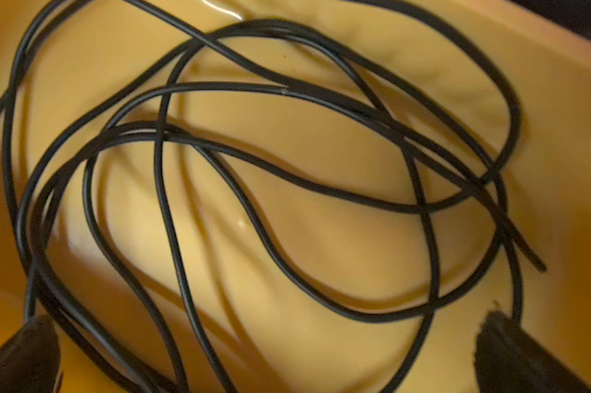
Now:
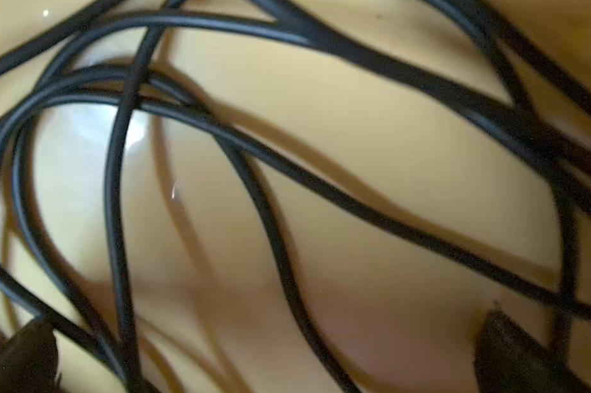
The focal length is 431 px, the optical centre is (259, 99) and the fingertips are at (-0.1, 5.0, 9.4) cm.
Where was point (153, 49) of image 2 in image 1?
[168, 106]
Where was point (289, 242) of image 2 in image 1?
[257, 206]
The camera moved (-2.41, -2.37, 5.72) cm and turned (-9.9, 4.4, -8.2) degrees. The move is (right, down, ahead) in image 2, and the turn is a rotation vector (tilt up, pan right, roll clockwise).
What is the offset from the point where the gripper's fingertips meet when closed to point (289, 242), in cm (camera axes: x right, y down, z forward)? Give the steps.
Same point in image 1: (257, 206)
Lens distortion: small
Without the rotation = (257, 206) rotated by (9.9, -4.4, 8.2) degrees = (215, 126)
Parallax in y = 126 − 242 = -116 px
Pixels from centre = 126 − 99 = 27 px
Depth = (focal length × move down − pixels from centre × move ahead) ÷ parallax = (431 × (-2.37) − 27 × 5.72) ÷ (-116) = (-1021.47 − 154.44) ÷ (-116) = -1175.91 ÷ (-116) = 10.1 cm
Right of the camera ≈ 0.7 cm
Down from the camera ≈ 3.2 cm
From the fingertips = (right, down, depth) − fingertips = (0.7, 3.2, 10.1) − (-0.1, 5.0, 9.4) = (0.8, -1.8, 0.7) cm
Between the fingers? maybe
